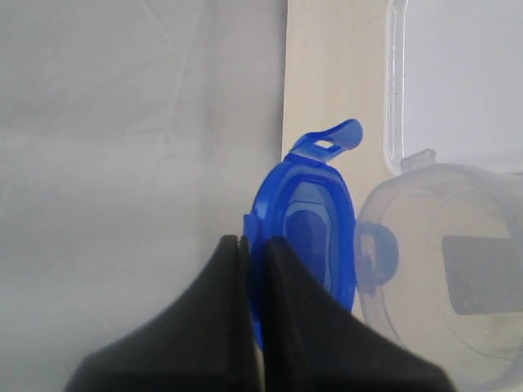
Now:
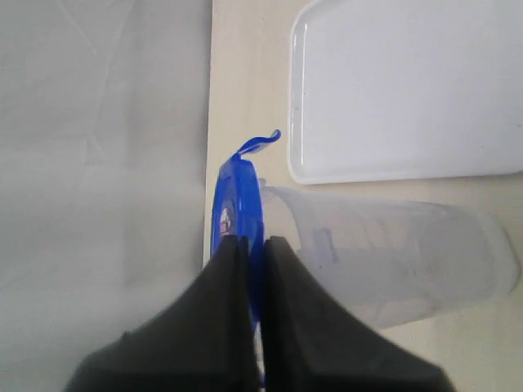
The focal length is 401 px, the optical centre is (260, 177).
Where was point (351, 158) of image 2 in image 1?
[472, 147]
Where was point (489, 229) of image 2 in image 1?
out of view
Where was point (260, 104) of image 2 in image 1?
[346, 93]
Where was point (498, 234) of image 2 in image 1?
out of view
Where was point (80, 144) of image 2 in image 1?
[157, 139]
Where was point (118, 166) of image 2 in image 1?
[193, 161]
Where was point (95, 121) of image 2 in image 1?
[171, 115]
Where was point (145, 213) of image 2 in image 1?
[219, 210]
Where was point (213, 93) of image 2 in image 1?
[289, 85]
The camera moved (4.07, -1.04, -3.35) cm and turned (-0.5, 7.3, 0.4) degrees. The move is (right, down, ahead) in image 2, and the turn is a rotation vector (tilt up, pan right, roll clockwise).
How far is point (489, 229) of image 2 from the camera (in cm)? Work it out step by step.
In image 1: out of view, so can't triangulate
Depth: about 25.7 cm
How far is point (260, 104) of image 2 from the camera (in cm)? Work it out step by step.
In image 1: (346, 93)
Lens distortion: small
With the camera's turn undone = (346, 93) rotated by (0.5, -7.3, -0.4) degrees = (293, 91)
Parallax in x = 293 - 260 = 33 px
Pixels from centre = 293 - 260 = 33 px
Depth = (focal length * move right - pixels from centre * move ahead) / parallax = (401 * 4.07 - 33 * (-3.35)) / 33 = (1632.07 - (-110.55)) / 33 = 1742.62 / 33 = 52.8 cm
